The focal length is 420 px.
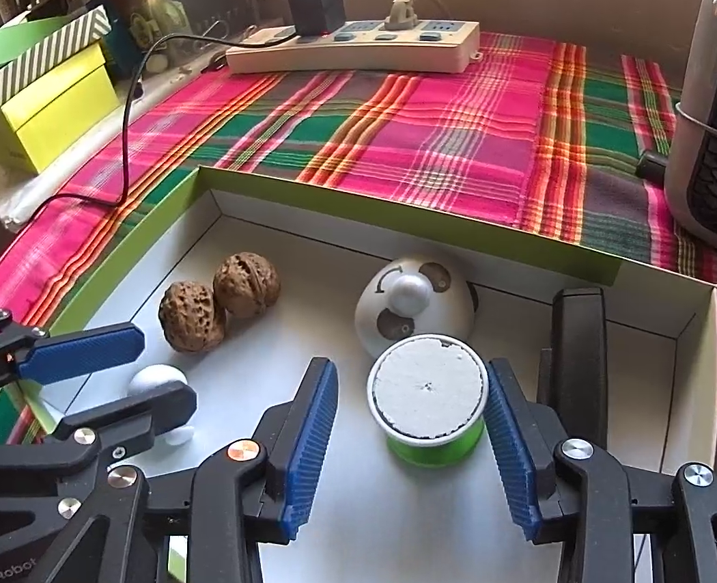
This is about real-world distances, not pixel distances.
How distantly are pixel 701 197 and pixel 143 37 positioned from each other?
0.65 metres

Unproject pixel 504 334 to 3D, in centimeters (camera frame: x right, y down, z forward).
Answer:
(5.4, 1.6, 14.9)

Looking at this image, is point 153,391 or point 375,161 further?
point 375,161

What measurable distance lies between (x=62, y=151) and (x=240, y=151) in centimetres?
29.6

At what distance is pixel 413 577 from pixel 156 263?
0.18m

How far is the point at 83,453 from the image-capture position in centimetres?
9.6

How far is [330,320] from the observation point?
0.17m

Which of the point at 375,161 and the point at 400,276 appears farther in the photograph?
the point at 375,161

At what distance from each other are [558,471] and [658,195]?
182mm

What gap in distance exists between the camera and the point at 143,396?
0.13 metres

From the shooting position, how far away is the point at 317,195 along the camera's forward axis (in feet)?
0.57

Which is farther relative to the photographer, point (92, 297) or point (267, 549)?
point (92, 297)

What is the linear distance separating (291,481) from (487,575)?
74 millimetres

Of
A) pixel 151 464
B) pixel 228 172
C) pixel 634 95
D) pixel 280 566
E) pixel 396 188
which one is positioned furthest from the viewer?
pixel 634 95

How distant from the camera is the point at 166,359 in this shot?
17.3 centimetres

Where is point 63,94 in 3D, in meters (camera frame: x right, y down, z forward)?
(-0.346, -0.212, 0.355)

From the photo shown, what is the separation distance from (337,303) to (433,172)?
0.312 ft

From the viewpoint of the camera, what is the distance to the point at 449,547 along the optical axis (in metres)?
0.11

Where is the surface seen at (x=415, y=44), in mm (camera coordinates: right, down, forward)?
(41, -196, 292)

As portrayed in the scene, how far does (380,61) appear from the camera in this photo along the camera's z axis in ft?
1.04

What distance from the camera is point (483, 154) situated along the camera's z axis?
22.1cm

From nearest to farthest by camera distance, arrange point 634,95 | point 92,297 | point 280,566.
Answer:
point 280,566 < point 92,297 < point 634,95

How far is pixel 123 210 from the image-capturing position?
0.848 ft
